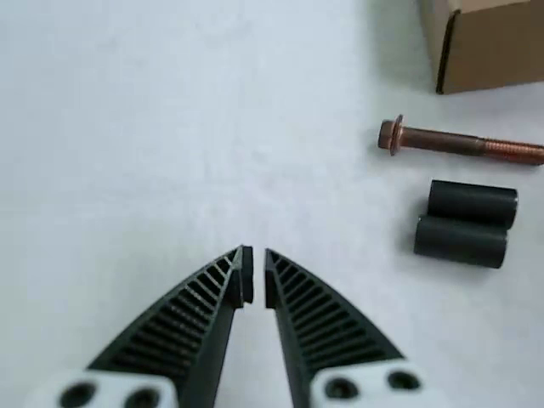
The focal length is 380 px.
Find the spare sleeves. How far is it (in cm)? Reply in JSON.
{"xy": [472, 204], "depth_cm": 16.0}
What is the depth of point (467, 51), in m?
0.179
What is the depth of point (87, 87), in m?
0.285
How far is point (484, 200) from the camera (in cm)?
15.8
